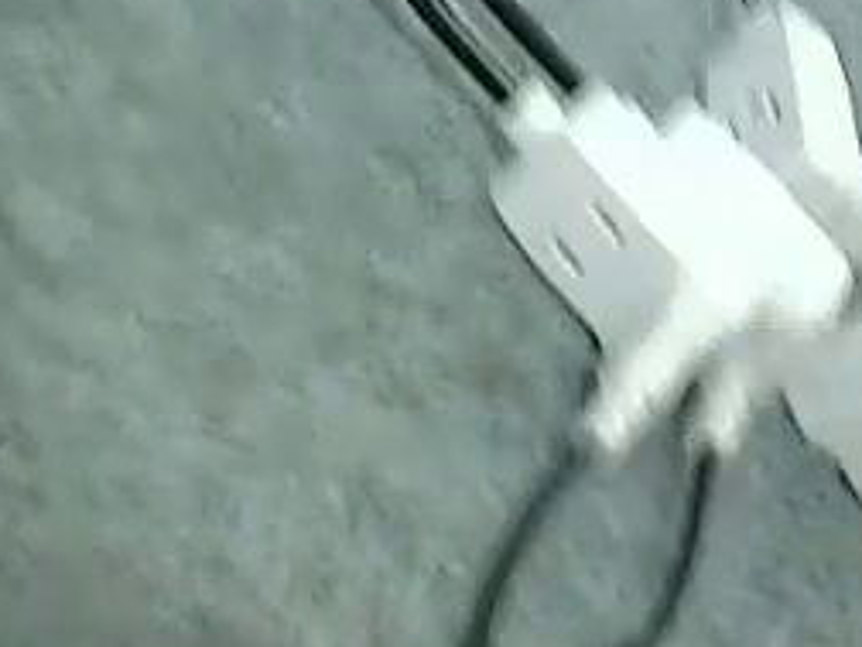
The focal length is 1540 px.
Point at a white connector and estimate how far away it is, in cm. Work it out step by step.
Location: (675, 244)
Edges: (571, 107), (717, 351)
Apparent size = √((717 − 571)² + (351 − 107)²) = 284 px
Actual size ≈ 5.2 cm
Distance = focal length × actual size / apparent size = 1540 × 5.2 / 284 = 28.2 cm
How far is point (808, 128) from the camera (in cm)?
33.6
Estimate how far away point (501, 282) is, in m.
0.283
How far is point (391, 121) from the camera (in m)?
0.280
